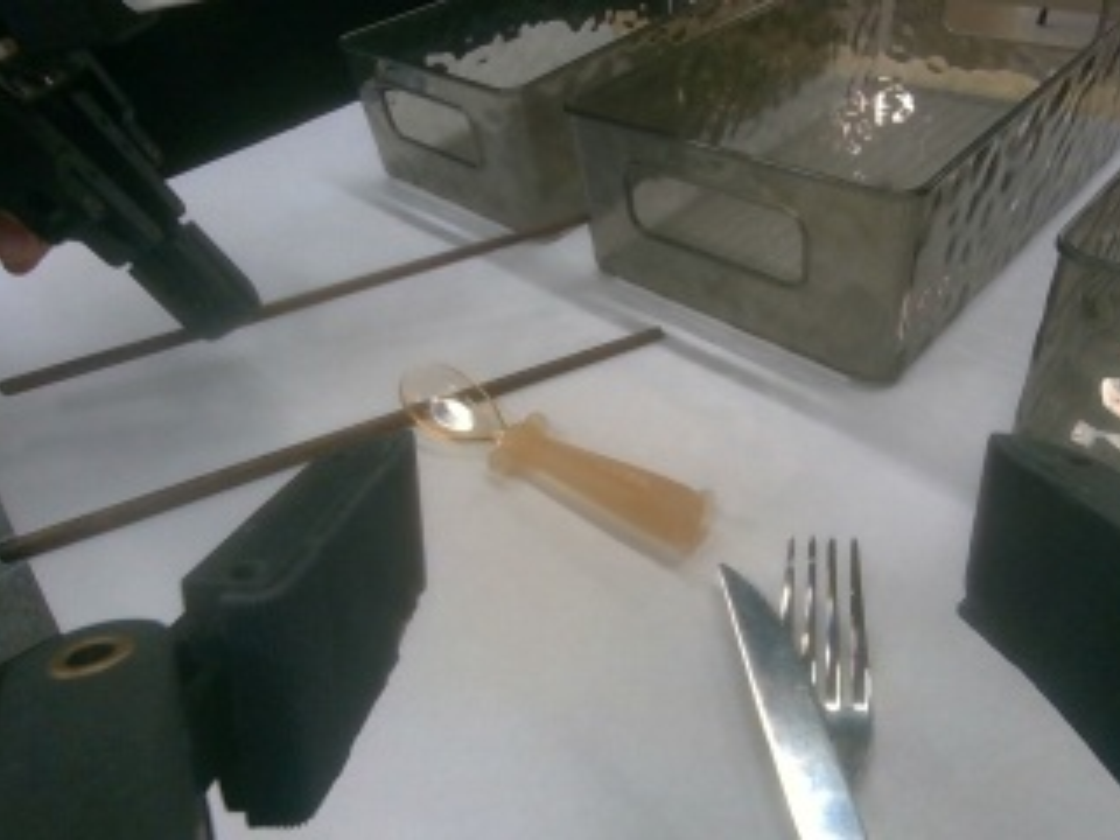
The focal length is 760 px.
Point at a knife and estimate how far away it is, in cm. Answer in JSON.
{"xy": [813, 785], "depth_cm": 17.5}
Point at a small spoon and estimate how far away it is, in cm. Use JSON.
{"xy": [628, 498], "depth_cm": 24.1}
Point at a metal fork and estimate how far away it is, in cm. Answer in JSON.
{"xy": [820, 610], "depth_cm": 21.3}
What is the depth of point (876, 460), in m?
0.250
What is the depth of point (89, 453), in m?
0.305
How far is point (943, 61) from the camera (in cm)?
43.9
